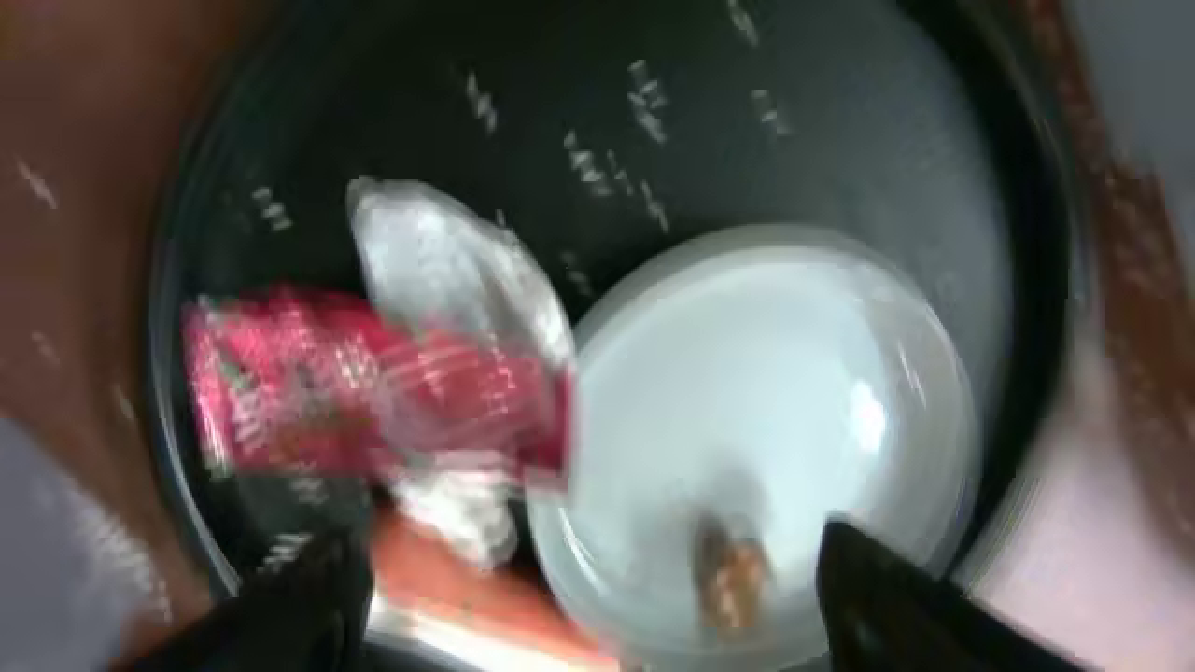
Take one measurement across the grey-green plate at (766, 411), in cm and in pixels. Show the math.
True size: about 20.5 cm
Opposite edges: (558, 598), (929, 306)
Size in pixels = sqrt((929 - 558)^2 + (598 - 306)^2) = 472 px
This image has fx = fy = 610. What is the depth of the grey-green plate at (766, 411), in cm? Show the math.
Distance from the camera = focal length * true size / size in pixels = 610 * 20.5 / 472 = 26.5 cm
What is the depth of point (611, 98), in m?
0.22
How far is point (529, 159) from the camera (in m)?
0.22
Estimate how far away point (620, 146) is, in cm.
22.9
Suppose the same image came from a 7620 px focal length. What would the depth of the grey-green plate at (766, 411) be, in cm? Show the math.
Distance from the camera = focal length * true size / size in pixels = 7620 * 20.5 / 472 = 331.0 cm
